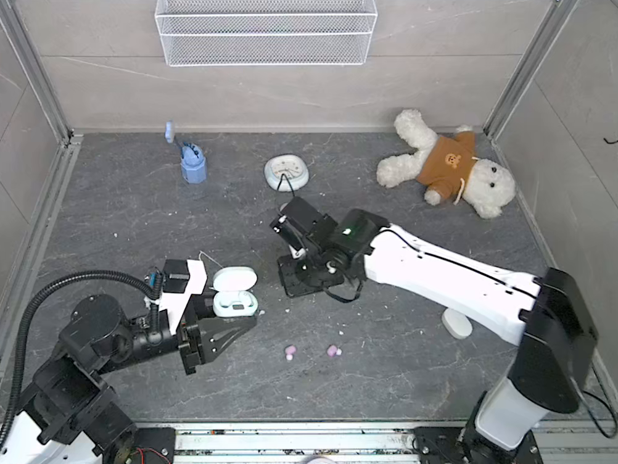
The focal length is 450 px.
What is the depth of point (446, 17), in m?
1.018
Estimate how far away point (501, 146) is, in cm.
126.4
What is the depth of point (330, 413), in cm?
79.4
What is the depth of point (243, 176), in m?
1.140
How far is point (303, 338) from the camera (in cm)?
87.7
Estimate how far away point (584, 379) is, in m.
0.460
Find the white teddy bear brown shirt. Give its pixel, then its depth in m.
(451, 165), 1.057 m
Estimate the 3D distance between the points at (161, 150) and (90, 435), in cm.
69.9
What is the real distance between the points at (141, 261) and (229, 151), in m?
0.371
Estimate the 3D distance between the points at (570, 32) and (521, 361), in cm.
84.2
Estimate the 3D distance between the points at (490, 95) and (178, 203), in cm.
85.4
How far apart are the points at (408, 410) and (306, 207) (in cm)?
45.1
